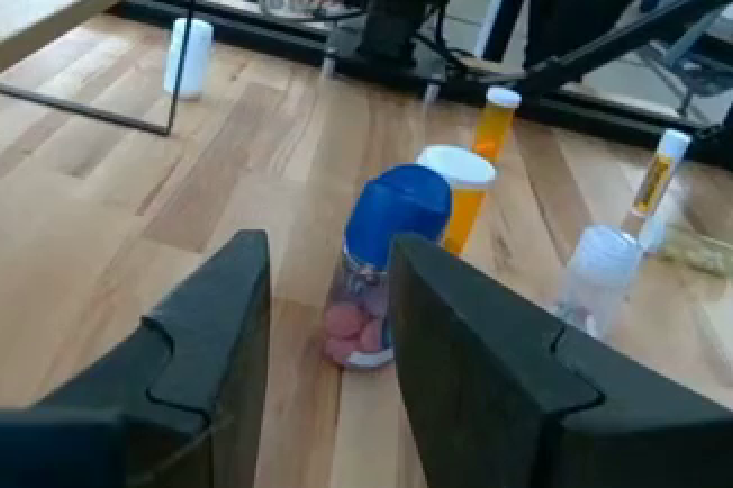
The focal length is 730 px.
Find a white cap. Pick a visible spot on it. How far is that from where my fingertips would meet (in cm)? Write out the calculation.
Where the fingertips would meet: at (342, 269), depth: about 11.0 cm
White cap: at (473, 176), depth: about 42.4 cm
Ahead = object depth - fingertip depth = 42.4 - 11.0 = 31.4 cm
Right of the fingertips: about 10.5 cm
Down from the fingertips: about 0.1 cm
Total distance = sqrt(ahead^2 + right^2 + down^2) = sqrt(31.4^2 + 10.5^2 + 0.1^2) = 33.1 cm
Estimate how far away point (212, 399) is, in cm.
6.0
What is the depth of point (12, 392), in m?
0.295
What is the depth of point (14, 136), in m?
0.493
